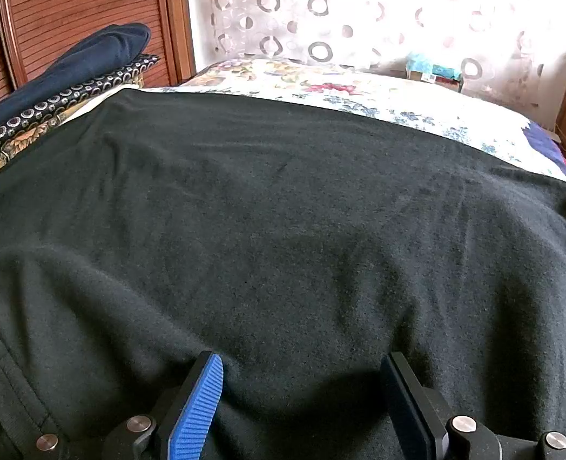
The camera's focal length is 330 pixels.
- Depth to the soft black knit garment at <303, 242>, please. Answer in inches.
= 6.1
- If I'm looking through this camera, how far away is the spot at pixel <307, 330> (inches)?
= 4.9
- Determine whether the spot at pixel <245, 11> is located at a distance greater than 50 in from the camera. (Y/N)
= Y
